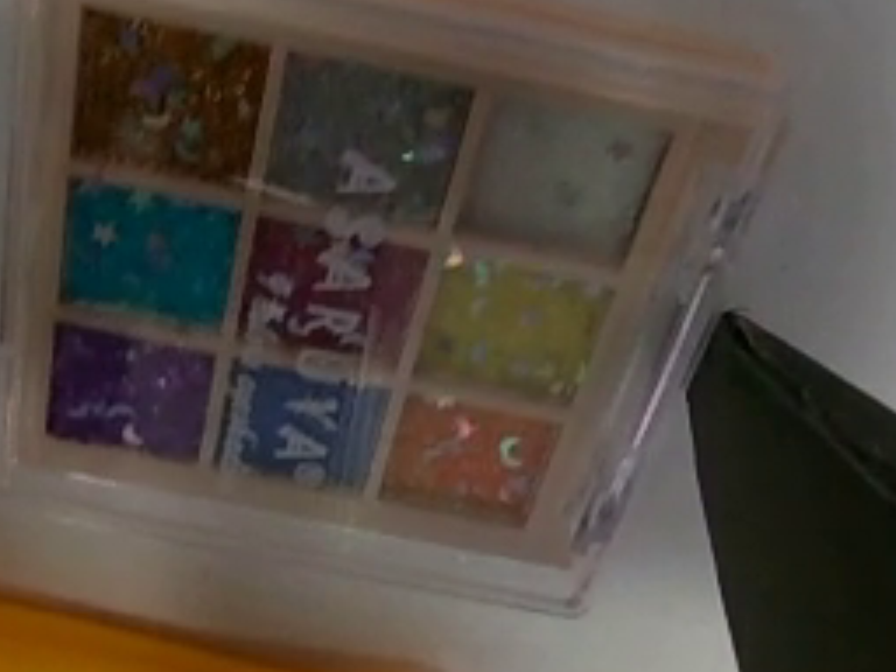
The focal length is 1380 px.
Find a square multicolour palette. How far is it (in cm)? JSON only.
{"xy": [369, 236], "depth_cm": 14.1}
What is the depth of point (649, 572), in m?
0.168
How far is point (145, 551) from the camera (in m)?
0.173
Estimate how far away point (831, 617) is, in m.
0.105
